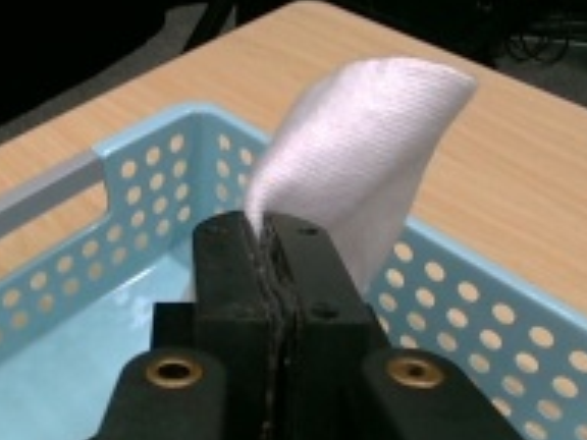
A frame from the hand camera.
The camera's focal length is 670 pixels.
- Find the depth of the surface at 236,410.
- 8.1 centimeters
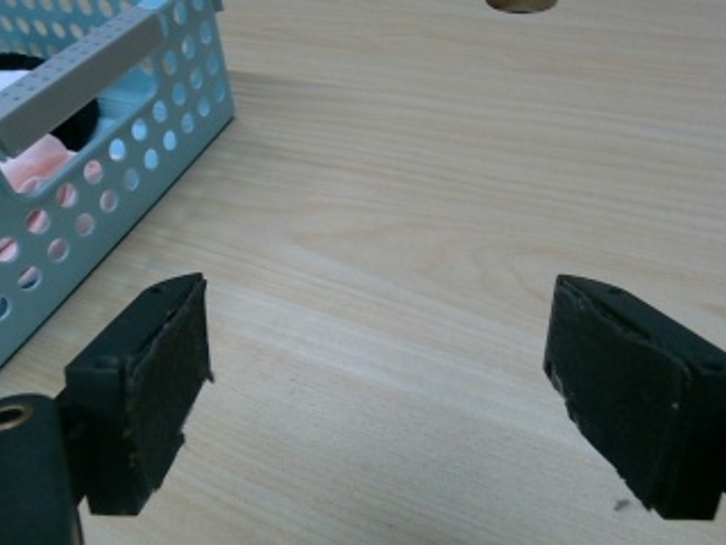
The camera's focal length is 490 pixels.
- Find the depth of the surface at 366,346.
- 17.7 centimeters
